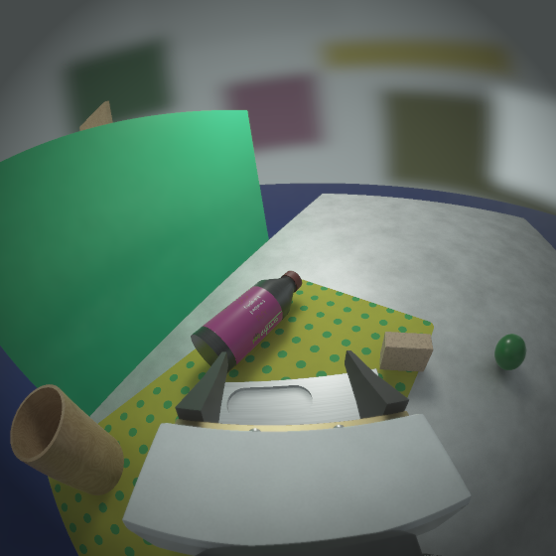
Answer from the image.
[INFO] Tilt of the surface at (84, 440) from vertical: 1°
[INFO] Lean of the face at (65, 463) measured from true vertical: 1°
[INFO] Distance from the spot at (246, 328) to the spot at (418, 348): 18.0 cm
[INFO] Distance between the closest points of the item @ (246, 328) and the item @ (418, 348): 12.3 cm
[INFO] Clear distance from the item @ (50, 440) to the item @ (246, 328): 14.6 cm
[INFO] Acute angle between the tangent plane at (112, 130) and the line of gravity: 0°
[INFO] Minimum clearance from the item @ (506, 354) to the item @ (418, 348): 9.3 cm
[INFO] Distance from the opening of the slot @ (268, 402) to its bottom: 0.4 cm
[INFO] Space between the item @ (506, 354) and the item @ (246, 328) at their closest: 26.5 cm
